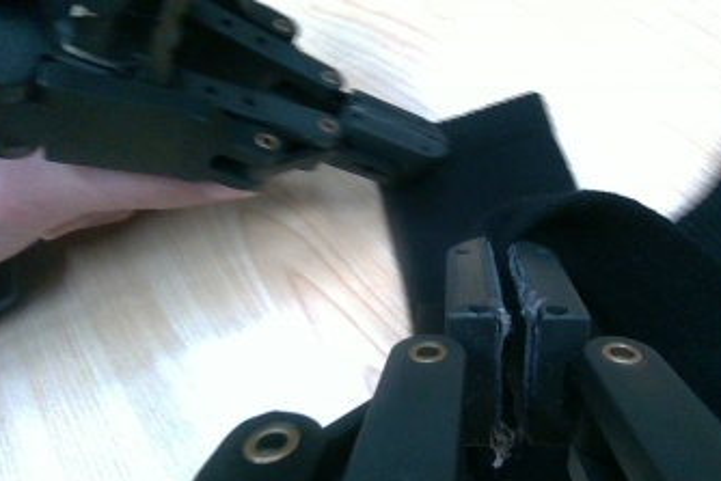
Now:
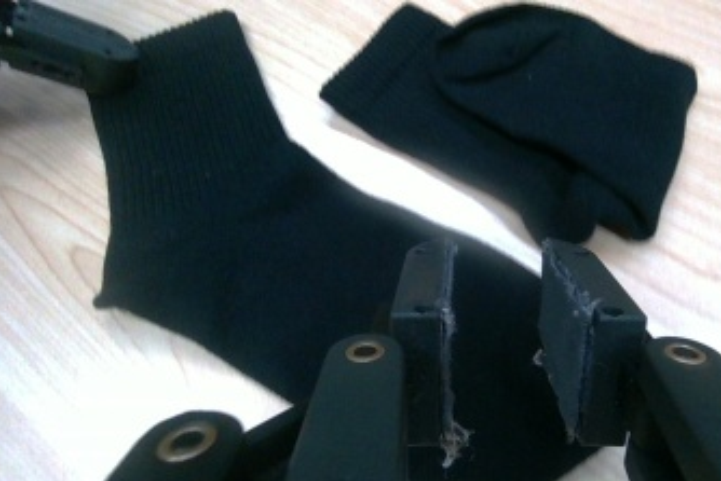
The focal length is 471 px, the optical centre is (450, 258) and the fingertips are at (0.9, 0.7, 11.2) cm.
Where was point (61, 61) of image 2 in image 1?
[381, 161]
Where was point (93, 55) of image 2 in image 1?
[411, 153]
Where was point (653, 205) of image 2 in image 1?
out of view
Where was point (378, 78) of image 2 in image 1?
out of view
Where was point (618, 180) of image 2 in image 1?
out of view
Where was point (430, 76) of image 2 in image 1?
out of view
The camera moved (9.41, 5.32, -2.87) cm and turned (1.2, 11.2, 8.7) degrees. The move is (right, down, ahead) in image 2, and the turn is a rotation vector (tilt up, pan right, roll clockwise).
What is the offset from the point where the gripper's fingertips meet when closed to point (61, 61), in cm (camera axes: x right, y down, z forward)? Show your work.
Same point in image 1: (381, 161)
Lens distortion: small
Corrected for the turn = (381, 161) rotated by (-1.2, -11.2, -8.7) degrees = (270, 186)
Disparity in x = 270 - 61 = 209 px
Pixels from centre = 270 - 450 = -180 px
Depth = (focal length · move right - pixels from centre · move ahead) / disparity = (471 · 9.41 - (-180) · (-2.87)) / 209 = (4432.11 - 516.6) / 209 = 3915.51 / 209 = 18.7 cm
Right of the camera ≈ -15.6 cm
Down from the camera ≈ -7.9 cm
Offset = (right, down, depth) - fingertips = (-15.6, -7.9, 18.7) - (0.9, 0.7, 11.2) = (-16.5, -8.6, 7.5) cm
Would closing now pinch that exact spot? no
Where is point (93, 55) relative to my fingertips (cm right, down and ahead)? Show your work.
Same point in image 1: (411, 153)
Lens distortion: small
Corrected for the turn = (411, 153) rotated by (-1.2, -11.2, -8.7) degrees = (301, 174)
Disparity in x = 301 - 93 = 208 px
Pixels from centre = 301 - 450 = -149 px
Depth = (focal length · move right - pixels from centre · move ahead) / disparity = (471 · 9.41 - (-149) · (-2.87)) / 208 = (4432.11 - 427.63) / 208 = 4004.48 / 208 = 19.3 cm
Right of the camera ≈ -14.8 cm
Down from the camera ≈ -8.4 cm
Offset = (right, down, depth) - fingertips = (-14.8, -8.4, 19.3) - (0.9, 0.7, 11.2) = (-15.7, -9.1, 8.1) cm
Would closing now pinch that exact spot? no
